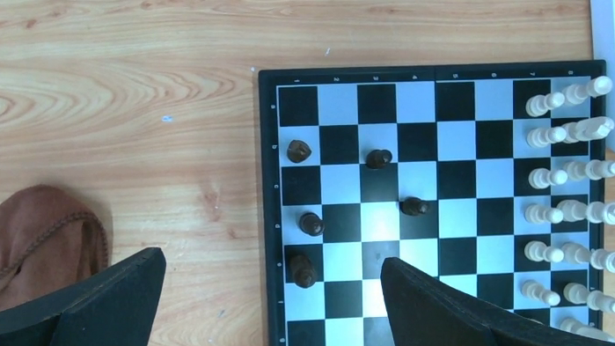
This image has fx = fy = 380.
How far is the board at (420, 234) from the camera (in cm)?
31.7
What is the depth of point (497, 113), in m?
0.306
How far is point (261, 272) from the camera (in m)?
0.327
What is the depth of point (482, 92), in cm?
30.5
